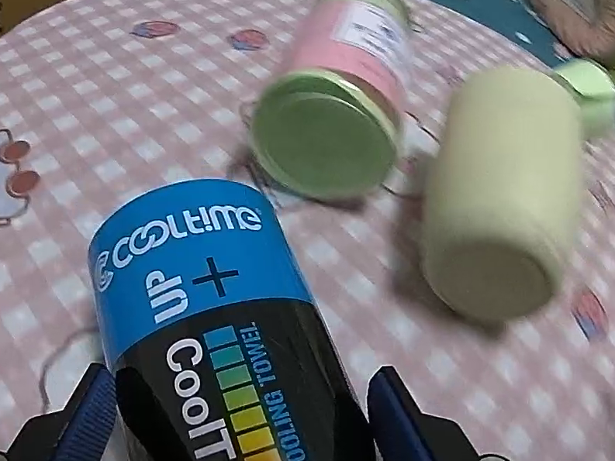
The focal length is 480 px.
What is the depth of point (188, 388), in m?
0.105
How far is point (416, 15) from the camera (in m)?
0.382
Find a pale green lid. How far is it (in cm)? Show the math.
Position in the image: (322, 138)
Endpoints: (259, 100), (386, 176)
Size in pixels = √((386 - 259)² + (176 - 100)²) = 148 px
Physical size ≈ 6.4 cm
Depth = focal length × physical size / size in pixels = 480 × 6.4 / 148 = 20.8 cm
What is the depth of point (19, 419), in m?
0.152
